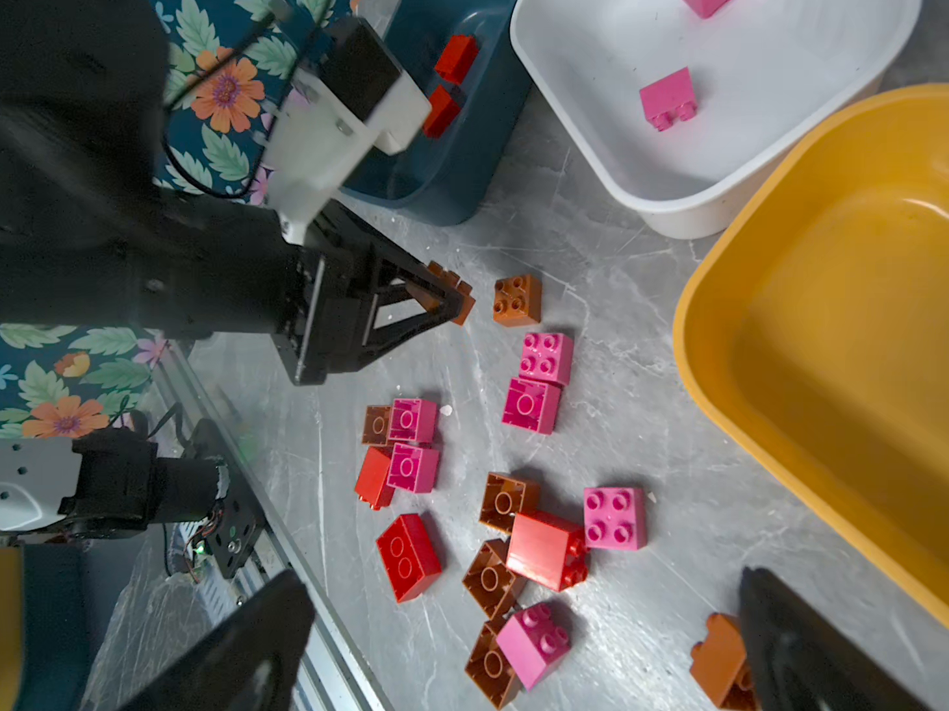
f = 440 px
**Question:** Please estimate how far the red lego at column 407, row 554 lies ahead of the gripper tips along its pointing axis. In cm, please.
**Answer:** 16.7 centimetres

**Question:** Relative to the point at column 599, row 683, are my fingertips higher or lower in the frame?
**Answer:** higher

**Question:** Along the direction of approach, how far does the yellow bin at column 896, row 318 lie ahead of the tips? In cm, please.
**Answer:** 14.2 centimetres

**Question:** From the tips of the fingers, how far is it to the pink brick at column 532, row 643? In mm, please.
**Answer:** 193 millimetres

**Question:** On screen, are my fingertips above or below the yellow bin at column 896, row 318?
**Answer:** below

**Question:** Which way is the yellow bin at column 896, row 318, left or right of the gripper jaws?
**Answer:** right

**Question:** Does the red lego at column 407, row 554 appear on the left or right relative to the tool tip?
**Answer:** left

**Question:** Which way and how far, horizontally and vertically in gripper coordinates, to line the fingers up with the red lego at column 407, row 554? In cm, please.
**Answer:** left 8.1 centimetres / down 19.1 centimetres

